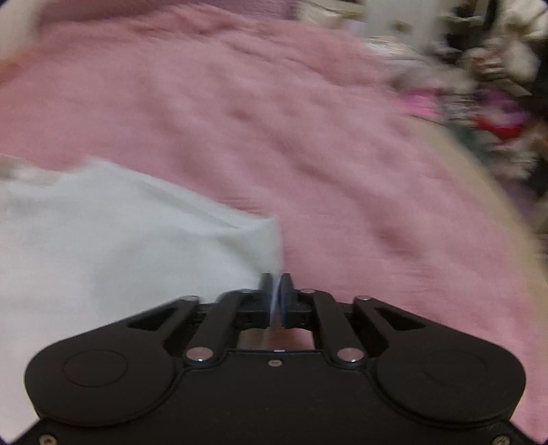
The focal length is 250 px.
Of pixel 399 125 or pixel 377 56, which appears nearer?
pixel 399 125

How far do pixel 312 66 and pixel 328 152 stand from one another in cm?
47.3

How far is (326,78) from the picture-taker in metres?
0.58

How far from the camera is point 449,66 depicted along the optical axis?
1.36m

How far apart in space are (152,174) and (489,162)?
1.67 m

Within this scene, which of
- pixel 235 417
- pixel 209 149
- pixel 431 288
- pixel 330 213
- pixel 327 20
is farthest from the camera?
pixel 327 20

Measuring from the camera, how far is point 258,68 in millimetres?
509

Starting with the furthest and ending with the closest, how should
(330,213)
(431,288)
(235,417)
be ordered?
(330,213) → (431,288) → (235,417)

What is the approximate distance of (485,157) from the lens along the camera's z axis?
1130 mm

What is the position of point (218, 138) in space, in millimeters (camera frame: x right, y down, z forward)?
(-66, -93, 272)

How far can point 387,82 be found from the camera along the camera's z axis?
628 millimetres

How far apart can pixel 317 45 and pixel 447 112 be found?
4.498ft

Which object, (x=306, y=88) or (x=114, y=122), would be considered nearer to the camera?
(x=114, y=122)

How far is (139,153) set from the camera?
0.780ft

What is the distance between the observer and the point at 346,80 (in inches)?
22.47

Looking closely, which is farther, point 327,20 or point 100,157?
point 327,20

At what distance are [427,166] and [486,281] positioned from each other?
21.3cm

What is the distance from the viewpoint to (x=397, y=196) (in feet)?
0.79

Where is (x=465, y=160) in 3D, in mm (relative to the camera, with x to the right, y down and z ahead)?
(564, -181, 593)

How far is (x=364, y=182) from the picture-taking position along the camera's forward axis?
23.9 cm

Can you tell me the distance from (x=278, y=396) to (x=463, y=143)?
6.146ft

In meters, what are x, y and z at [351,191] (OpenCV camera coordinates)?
(0.069, -0.028, 0.229)

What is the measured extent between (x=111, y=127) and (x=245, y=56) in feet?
1.66
